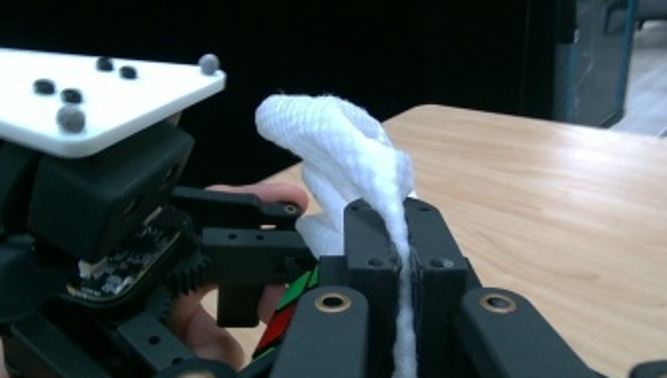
[request] How much is the distance from the white wet wipe at pixel <330, 137> to the surface at <539, 75>? [mm] Format: JSON
[reply] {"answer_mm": 1437}
[request] Which is more close to camera, the white wet wipe at pixel <330, 137> or the surface at <449, 61>? Format: JSON
[reply] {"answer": "white wet wipe at pixel <330, 137>"}
[request] What is the depth value of the surface at <569, 288>? [mm] Format: JSON
[reply] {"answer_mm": 289}
[request] Under 55 mm from the camera, the surface at <11, 123>? Format: JSON
[reply] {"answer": false}
[request] Checking: how far is the surface at <473, 115> from my camera right now? [mm] Format: JSON
[reply] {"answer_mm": 606}
[request] How far off is the surface at <473, 115> from the surface at <11, 123>? [mm] Format: JSON
[reply] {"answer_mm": 582}
[request] Depth of the surface at <131, 346> from the viewer? [mm] Format: JSON
[reply] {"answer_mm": 118}
[request] Depth of the surface at <465, 43> from the viewer? [mm] Format: JSON
[reply] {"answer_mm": 1370}
